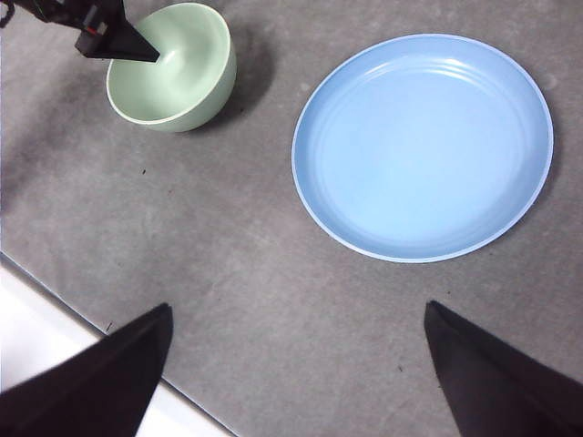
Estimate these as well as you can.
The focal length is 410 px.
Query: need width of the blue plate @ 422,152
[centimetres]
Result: 20.0 centimetres
